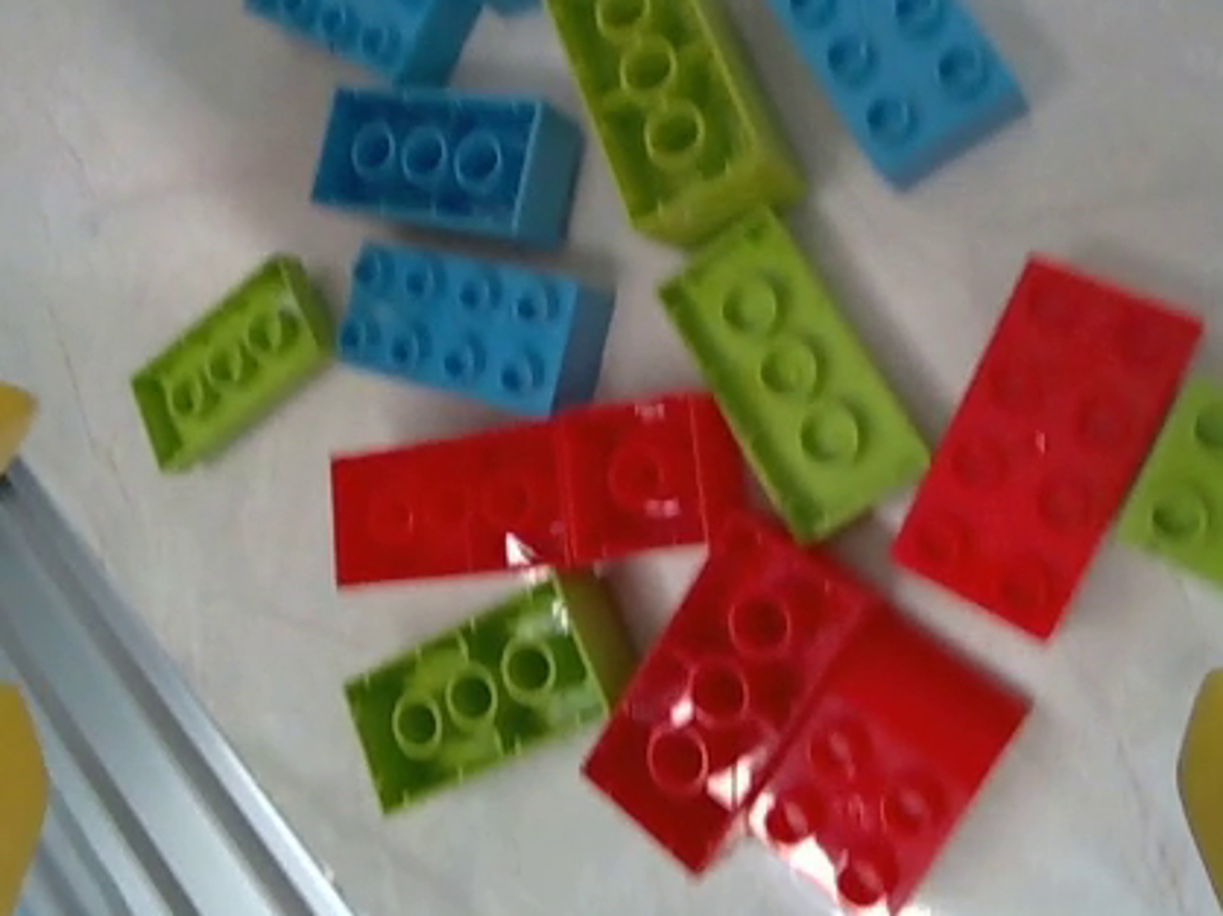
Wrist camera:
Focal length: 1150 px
Prompt: If I add a logo on one half, which half keeps it off the blue brick at x=917, y=80, left or right? Return JSON.
Response: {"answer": "left"}

Prompt: If this photo were cut into a left photo and a right photo, which one, right or left, would the blue brick at x=917, y=80 mostly be missing from? Return JSON.
Response: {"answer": "left"}

Prompt: In which direction, rightward or leftward from the camera, would a sideways sweep of the small red block at x=1066, y=399 bring it into contact with the blue lego at x=390, y=13? Return JSON.
Response: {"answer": "leftward"}

Prompt: After rotating the photo 90 degrees clockwise, is the small red block at x=1066, y=399 lower or higher than the blue lego at x=390, y=13? Return JSON.
Response: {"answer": "lower"}

